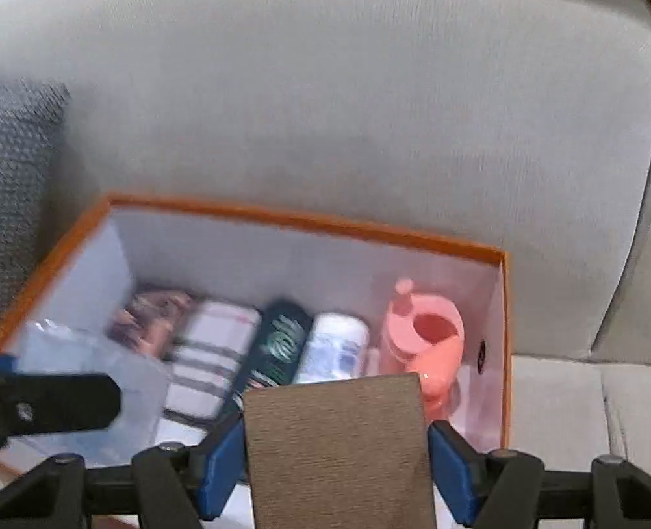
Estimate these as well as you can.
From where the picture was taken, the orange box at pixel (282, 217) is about 31 cm away.
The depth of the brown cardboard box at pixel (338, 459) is 12 cm.
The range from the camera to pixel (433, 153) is 34 cm.
